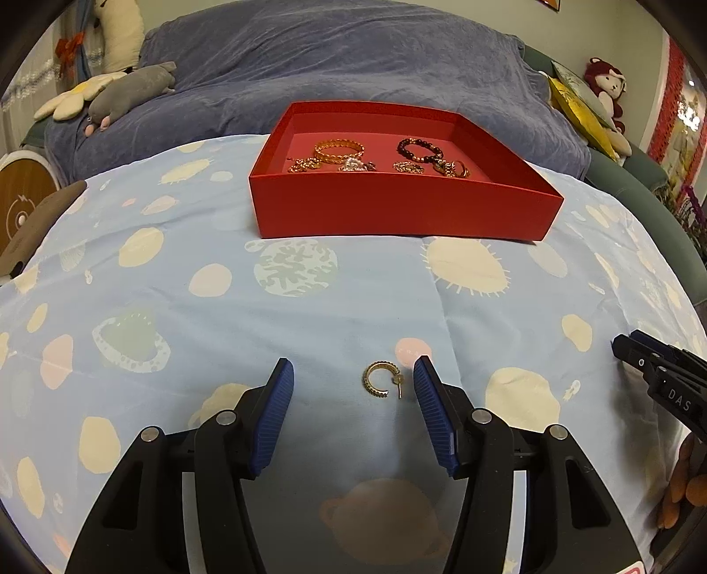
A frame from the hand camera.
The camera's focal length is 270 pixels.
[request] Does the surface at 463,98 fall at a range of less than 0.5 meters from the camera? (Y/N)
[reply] N
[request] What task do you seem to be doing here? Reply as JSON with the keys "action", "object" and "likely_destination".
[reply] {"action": "pick and place", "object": "gold hoop earring", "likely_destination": "red box"}
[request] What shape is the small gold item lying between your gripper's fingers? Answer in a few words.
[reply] An open hoop, like a C
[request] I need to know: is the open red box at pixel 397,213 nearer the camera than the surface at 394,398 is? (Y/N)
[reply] N
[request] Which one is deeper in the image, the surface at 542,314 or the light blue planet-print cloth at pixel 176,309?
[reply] the surface at 542,314
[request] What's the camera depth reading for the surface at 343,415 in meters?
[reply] 0.115 meters
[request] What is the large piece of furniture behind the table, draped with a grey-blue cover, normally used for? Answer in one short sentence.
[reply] It is normally used for sitting or lounging on.
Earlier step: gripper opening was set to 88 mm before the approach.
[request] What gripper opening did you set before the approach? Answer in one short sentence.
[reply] The gripper opening was set to 88 mm.
